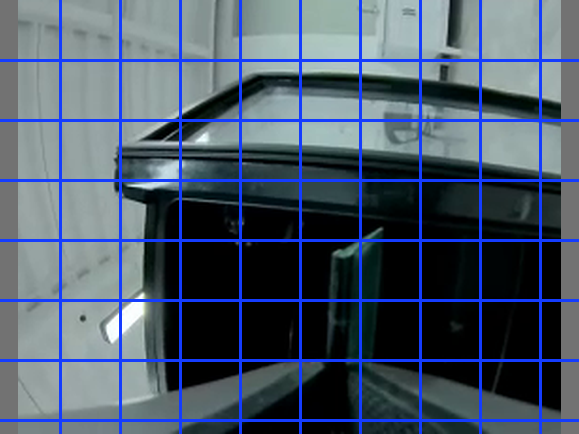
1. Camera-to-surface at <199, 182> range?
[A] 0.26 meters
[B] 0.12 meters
A
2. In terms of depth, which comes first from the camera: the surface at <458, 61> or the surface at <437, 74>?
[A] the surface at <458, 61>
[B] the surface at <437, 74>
A
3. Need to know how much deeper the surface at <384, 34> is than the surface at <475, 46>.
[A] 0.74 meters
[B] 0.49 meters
B
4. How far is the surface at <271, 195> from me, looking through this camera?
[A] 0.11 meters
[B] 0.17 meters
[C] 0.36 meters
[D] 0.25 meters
D
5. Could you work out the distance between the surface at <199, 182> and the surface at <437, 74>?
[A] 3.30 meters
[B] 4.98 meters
A
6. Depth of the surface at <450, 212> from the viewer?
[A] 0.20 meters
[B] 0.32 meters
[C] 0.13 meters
A
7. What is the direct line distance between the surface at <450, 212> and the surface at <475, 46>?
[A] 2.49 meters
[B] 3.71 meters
A
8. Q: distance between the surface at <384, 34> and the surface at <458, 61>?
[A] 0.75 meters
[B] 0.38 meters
A
